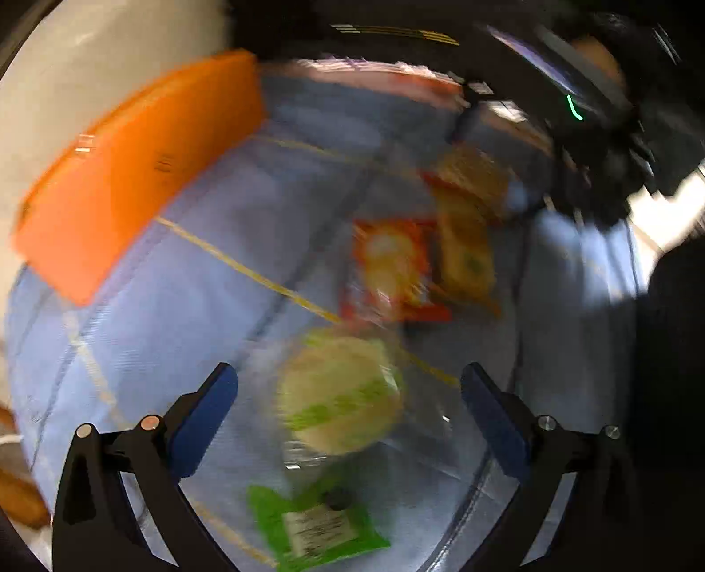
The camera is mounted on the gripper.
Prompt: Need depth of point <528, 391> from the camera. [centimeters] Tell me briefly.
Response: Looks like 12.1 cm.

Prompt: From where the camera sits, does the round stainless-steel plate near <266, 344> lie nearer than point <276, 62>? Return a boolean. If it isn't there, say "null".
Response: null

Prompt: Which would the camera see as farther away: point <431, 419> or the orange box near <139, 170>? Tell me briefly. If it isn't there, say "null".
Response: the orange box near <139, 170>

